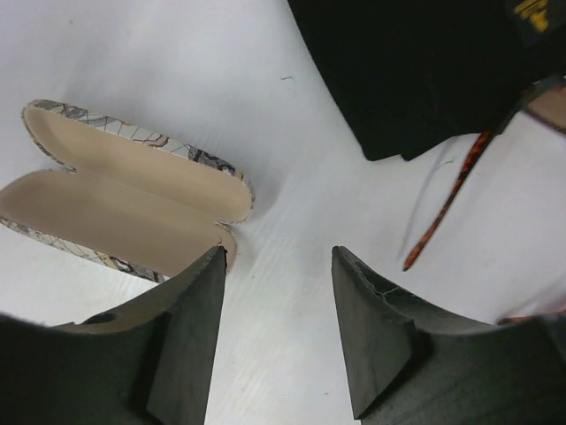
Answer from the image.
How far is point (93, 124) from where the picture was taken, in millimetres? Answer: 206 mm
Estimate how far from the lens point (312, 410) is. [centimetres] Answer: 26.7 cm
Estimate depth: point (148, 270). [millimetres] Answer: 209 mm
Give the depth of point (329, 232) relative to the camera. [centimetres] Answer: 26.0 cm
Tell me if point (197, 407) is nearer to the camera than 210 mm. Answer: yep
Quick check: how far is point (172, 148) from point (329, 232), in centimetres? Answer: 12.6 cm
